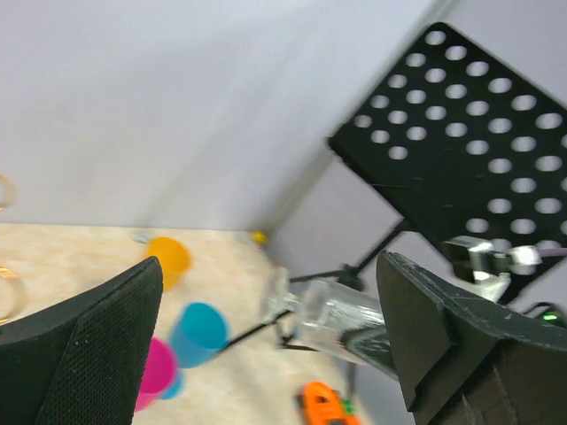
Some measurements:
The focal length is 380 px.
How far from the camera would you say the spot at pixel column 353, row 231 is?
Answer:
1.034 m.
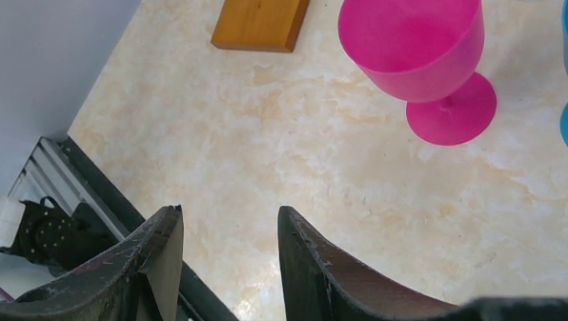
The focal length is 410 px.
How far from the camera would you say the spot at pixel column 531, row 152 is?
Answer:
0.353 m.
